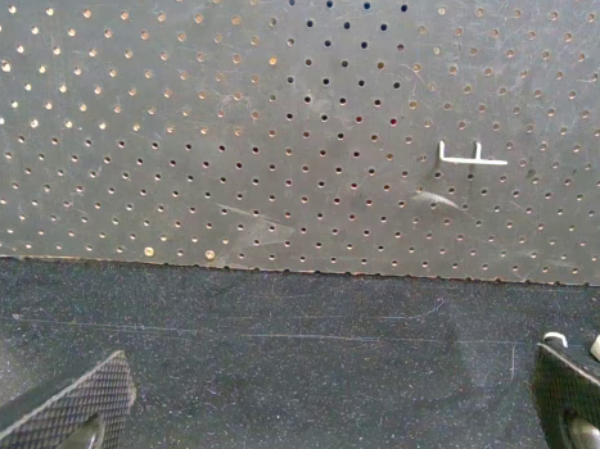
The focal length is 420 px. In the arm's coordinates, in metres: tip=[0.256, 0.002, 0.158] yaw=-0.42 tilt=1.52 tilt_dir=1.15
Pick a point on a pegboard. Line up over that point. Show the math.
Pegboard: at (189, 126)
Where the gripper would land: below the image
Offset right in the image ≈ -0.116 m
Offset up in the image ≈ 0.237 m
Image right, in the arm's axes = (cos(yaw), sin(yaw)) = (cos(-0.42), sin(-0.42)) = (0.913, -0.408)
Image up, in the arm's axes = (-sin(yaw), cos(yaw)) = (0.408, 0.913)
Move = offset right * image right + offset up * image up = -0.116 * (0.913, -0.408) + 0.237 * (0.408, 0.913) = (-0.009, 0.264) m
Target = tip + move = (0.256, 0.002) + (-0.009, 0.264) = (0.247, 0.266) m
Length of the move = sqrt((-0.009)^2 + 0.264^2) = 0.264 m
Lined up already (within 0.02 m)? 0.264 >= 0.02, so no
